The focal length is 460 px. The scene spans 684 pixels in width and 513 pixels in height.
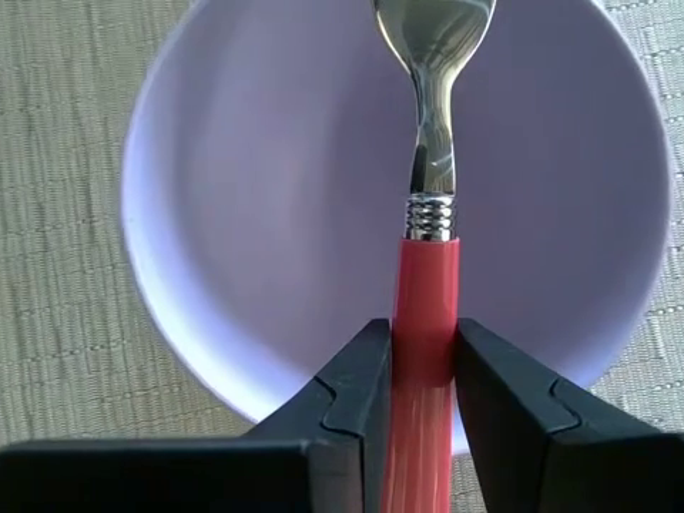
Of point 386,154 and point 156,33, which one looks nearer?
point 386,154

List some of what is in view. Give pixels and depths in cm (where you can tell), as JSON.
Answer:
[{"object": "red handle", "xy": [426, 291], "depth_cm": 9.4}, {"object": "bowl", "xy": [234, 214]}]

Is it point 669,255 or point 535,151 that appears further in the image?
point 669,255

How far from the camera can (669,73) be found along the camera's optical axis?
19.5 centimetres

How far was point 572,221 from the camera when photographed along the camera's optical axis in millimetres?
143

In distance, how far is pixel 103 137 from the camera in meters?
0.22

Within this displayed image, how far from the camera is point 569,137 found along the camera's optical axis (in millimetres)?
141

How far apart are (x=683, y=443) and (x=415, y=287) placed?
61 mm

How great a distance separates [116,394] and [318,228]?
0.12 metres

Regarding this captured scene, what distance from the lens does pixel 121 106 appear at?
0.727ft

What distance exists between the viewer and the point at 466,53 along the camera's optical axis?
9.7 centimetres

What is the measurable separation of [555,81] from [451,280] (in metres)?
0.09

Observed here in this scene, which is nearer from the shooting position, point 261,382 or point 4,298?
point 261,382

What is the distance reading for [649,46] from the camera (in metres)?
0.20

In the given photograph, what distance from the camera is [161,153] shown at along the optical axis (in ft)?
0.46

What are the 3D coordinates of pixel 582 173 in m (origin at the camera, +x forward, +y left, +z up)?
(0.140, -0.076, 0.026)

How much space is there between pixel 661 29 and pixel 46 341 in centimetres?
31.1

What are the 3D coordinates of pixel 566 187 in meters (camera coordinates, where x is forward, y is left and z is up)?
(0.144, -0.073, 0.022)
